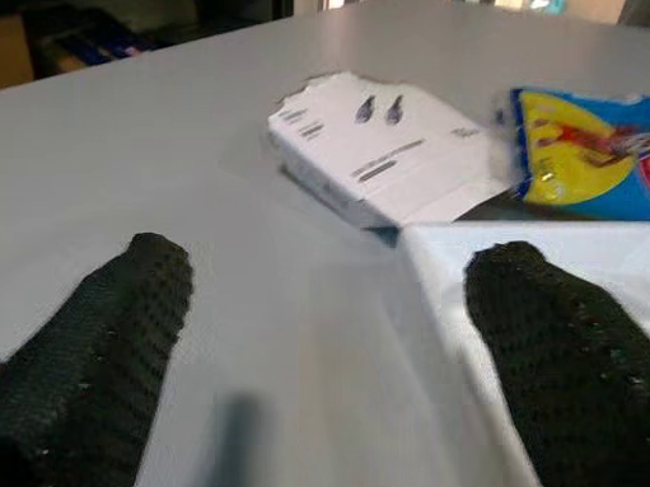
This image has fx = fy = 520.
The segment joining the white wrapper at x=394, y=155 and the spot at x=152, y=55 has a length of 29.8 cm.
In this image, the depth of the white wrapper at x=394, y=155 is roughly 24.5 cm.
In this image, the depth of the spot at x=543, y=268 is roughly 9.1 cm.
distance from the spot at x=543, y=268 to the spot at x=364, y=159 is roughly 15.8 cm
